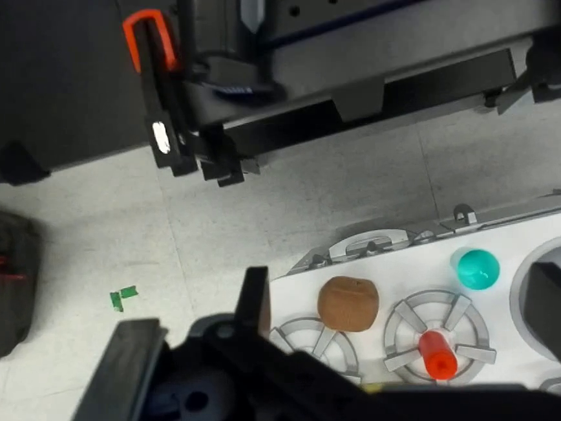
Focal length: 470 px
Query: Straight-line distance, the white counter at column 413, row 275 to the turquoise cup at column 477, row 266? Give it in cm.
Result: 9.6
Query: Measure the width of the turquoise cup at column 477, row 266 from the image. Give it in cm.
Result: 5.0
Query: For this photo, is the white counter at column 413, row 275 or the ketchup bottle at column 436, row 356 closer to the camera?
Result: ketchup bottle
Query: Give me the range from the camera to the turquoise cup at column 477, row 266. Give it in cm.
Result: 54.7
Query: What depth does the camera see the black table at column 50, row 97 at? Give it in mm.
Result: 345
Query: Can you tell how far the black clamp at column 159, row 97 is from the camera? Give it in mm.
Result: 309
